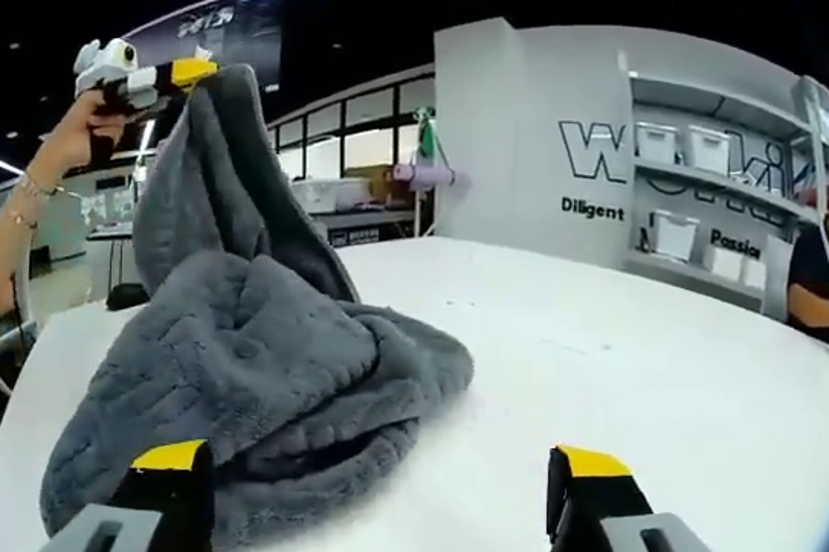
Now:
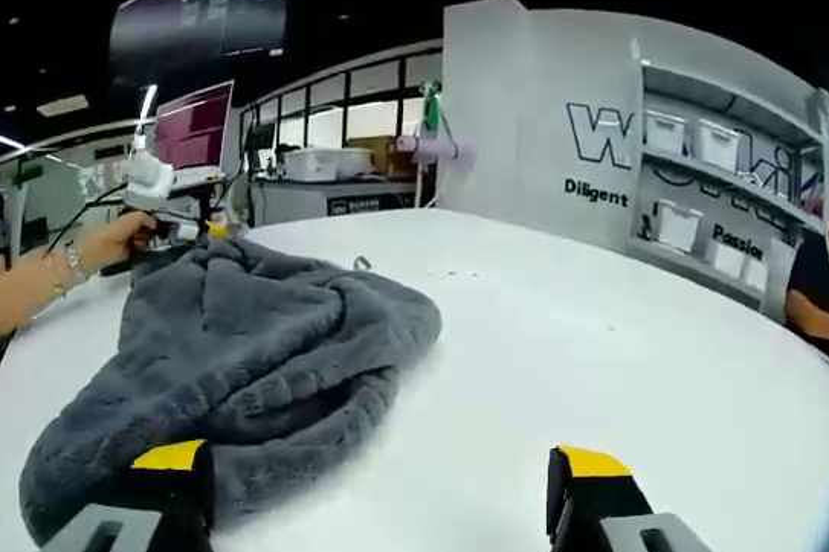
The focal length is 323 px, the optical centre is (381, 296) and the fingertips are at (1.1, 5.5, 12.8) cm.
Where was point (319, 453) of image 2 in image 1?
[322, 499]
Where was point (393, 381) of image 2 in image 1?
[411, 433]
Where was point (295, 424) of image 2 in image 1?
[305, 468]
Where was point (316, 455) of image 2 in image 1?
[319, 501]
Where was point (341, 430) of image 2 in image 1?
[348, 480]
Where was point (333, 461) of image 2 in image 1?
[337, 507]
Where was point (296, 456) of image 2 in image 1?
[298, 501]
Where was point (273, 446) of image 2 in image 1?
[279, 488]
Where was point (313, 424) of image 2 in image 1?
[325, 470]
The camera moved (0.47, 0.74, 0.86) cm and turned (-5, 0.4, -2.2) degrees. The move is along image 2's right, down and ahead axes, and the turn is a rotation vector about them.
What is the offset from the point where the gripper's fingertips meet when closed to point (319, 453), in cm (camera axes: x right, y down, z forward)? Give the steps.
Same point in image 1: (322, 499)
Lens distortion: too large to triangulate
Estimated depth ≈ 15.8 cm
Right of the camera ≈ -3.4 cm
Down from the camera ≈ 8.5 cm
From the fingertips = (right, down, depth) - fingertips = (-3.4, 8.5, 15.8) - (1.1, 5.5, 12.8) = (-4.5, 3.0, 3.0) cm
Between the fingers? no
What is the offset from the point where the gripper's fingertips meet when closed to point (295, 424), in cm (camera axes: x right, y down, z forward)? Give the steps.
Same point in image 1: (305, 468)
Lens distortion: too large to triangulate
Estimated depth ≈ 16.7 cm
Right of the camera ≈ -4.9 cm
Down from the camera ≈ 7.2 cm
From the fingertips = (right, down, depth) - fingertips = (-4.9, 7.2, 16.7) - (1.1, 5.5, 12.8) = (-6.0, 1.7, 3.9) cm
Between the fingers? no
